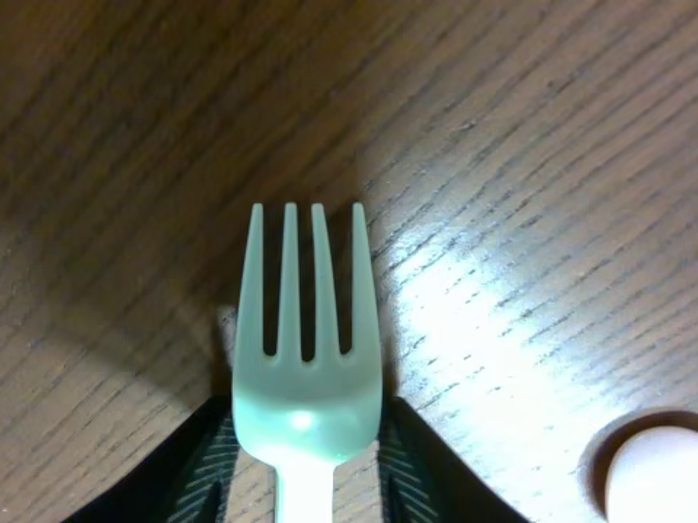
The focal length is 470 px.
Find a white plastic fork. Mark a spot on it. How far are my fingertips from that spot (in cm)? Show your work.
Where the fingertips would meet: at (304, 432), depth ≈ 9.5 cm
White plastic fork: at (304, 401), depth ≈ 7.7 cm
Ahead = object depth - fingertip depth = 7.7 - 9.5 = -1.8 cm
Right of the fingertips ≈ 0.0 cm
Down from the fingertips ≈ -1.2 cm
Total distance = sqrt(ahead^2 + right^2 + down^2) = sqrt((-1.8)^2 + 0.0^2 + (-1.2)^2) = 2.2 cm
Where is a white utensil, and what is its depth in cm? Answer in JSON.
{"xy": [679, 480], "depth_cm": 9.9}
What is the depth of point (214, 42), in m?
0.062
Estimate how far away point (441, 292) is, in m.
0.083
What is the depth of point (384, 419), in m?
0.093
